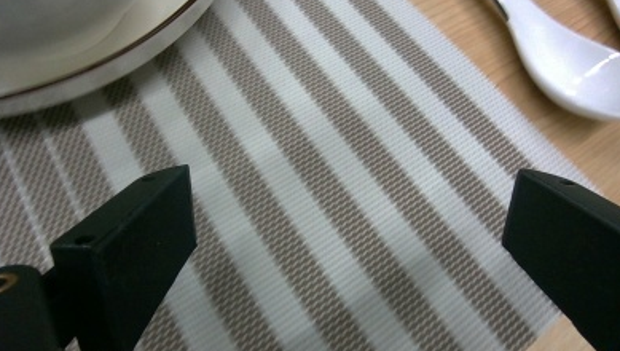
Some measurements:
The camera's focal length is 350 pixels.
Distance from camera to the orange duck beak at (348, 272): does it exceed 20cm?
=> Not visible.
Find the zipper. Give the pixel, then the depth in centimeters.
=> No zipper in view.
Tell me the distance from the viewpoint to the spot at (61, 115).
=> 13.0cm.
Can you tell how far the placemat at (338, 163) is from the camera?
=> 12.8cm.
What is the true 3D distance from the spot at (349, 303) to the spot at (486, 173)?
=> 7.2cm.
